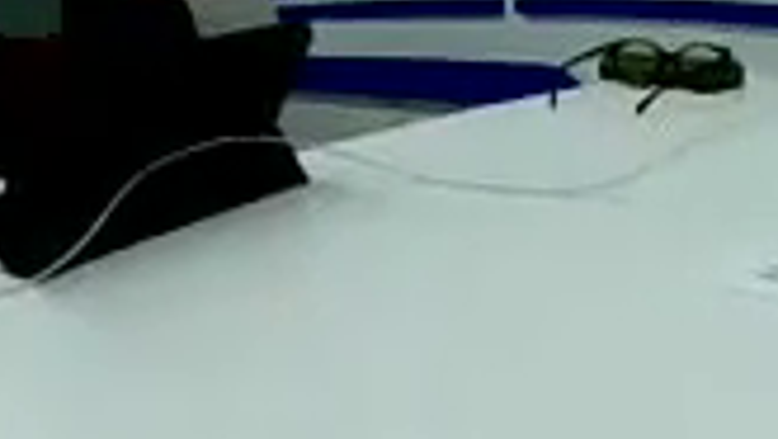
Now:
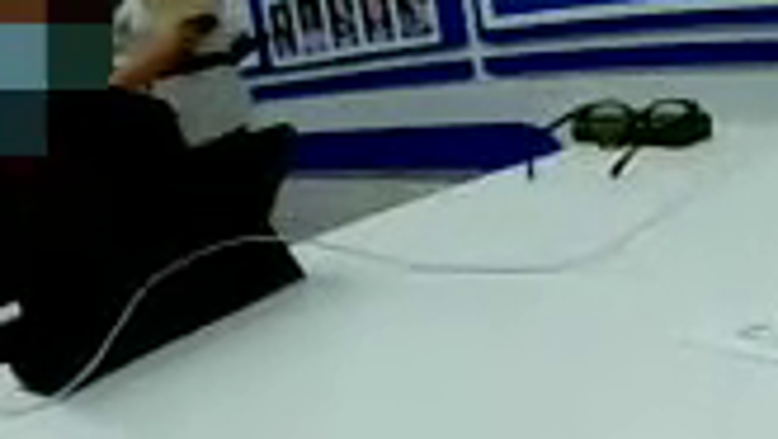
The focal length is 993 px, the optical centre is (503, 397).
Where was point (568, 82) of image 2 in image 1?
[599, 26]
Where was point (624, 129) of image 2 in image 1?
[653, 69]
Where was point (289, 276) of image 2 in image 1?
[292, 179]
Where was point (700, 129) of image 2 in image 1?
[730, 77]
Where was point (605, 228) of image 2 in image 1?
[625, 160]
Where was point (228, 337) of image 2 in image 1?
[220, 235]
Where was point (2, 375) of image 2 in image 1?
out of view
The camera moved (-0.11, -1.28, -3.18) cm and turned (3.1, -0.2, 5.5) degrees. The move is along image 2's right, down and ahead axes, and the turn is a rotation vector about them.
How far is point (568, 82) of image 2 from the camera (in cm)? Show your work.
In image 1: (599, 26)
Lens distortion: too large to triangulate
Estimated depth ≈ 276.8 cm
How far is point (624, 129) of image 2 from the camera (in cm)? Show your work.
In image 1: (653, 69)
Lens distortion: too large to triangulate
Estimated depth ≈ 103.3 cm
